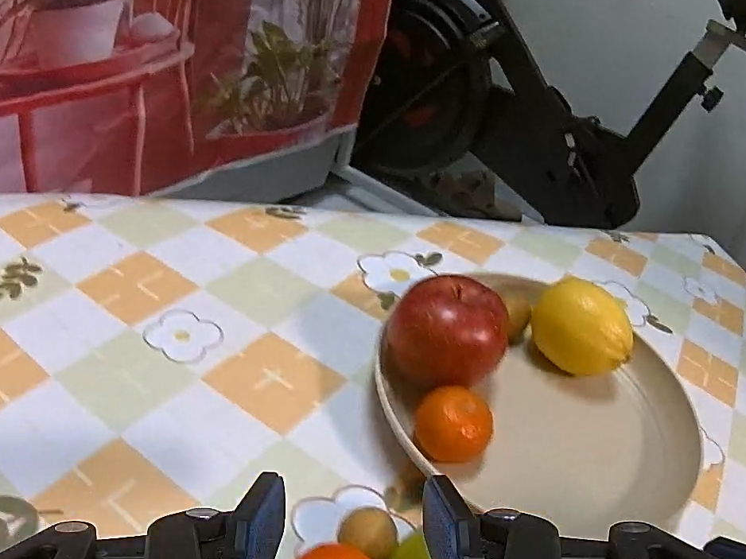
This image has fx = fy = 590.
the tangerine located at 452,418 measured width (centimetres):
3.7
foreground pick, the tangerine located at 452,418 vs the yellow lemon located at 581,328:
tangerine
camera depth of the cream plate (centimetres):
30.6
the black exercise bike observed depth (centimetres):
128.1
